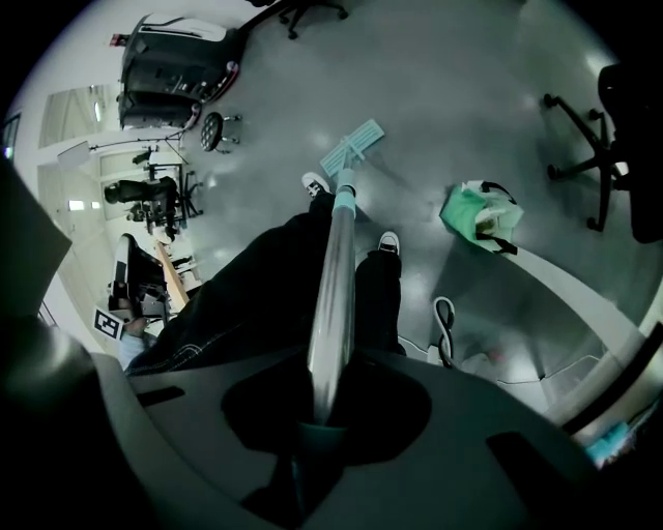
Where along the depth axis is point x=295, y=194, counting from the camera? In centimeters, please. about 94.1 cm
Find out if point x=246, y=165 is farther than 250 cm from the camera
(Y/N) N
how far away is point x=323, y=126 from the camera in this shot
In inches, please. about 27.9 in
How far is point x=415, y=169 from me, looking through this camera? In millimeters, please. about 604 mm
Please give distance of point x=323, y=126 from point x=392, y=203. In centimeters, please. about 58.5 cm
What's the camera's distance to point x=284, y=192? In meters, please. about 0.975 m
